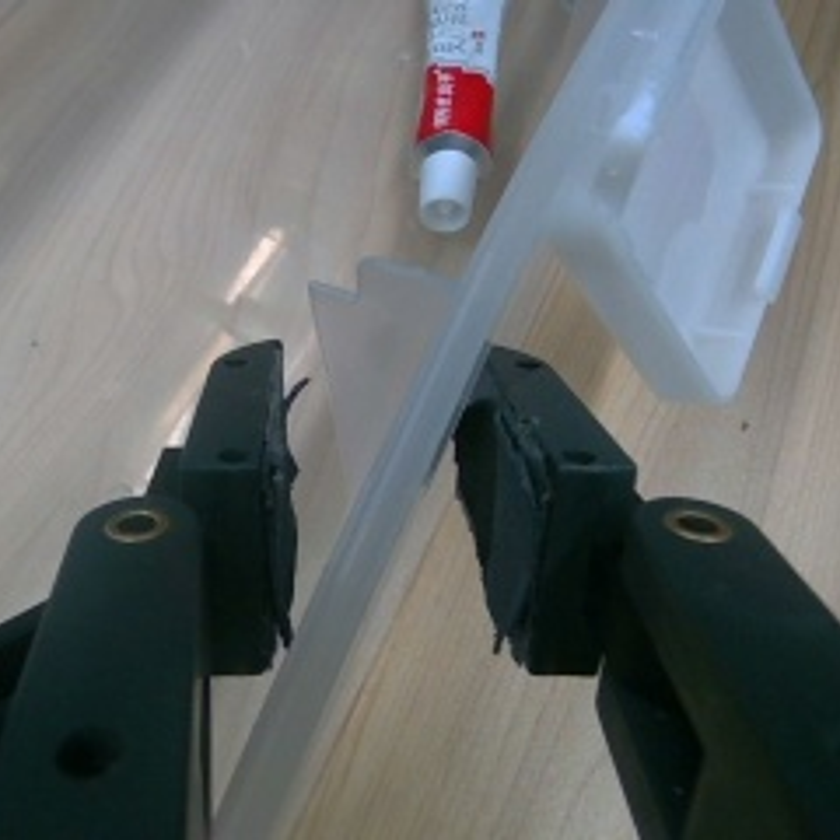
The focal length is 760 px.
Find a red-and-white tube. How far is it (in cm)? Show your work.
Location: (453, 138)
Endpoints: (422, 112), (489, 118)
Size in the image = √((489 - 422)² + (118 - 112)²) = 67 px
Actual size ≈ 1.7 cm
Distance = focal length · actual size / size in the image = 760 · 1.7 / 67 = 19.3 cm
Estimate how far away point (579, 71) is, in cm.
9.4
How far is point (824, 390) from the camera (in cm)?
18.1
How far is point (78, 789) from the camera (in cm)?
4.8
